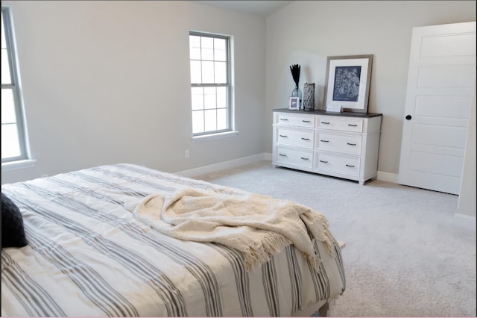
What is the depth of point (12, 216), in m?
1.390
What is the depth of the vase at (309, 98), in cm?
499.6
